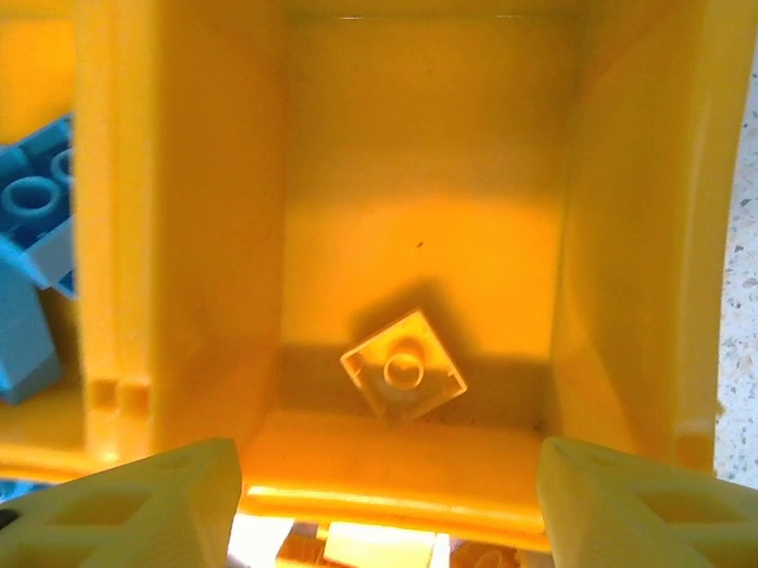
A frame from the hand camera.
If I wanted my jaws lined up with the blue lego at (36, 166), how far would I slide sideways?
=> It's 10.5 centimetres to the left.
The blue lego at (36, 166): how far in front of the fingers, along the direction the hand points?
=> 7.1 centimetres forward.
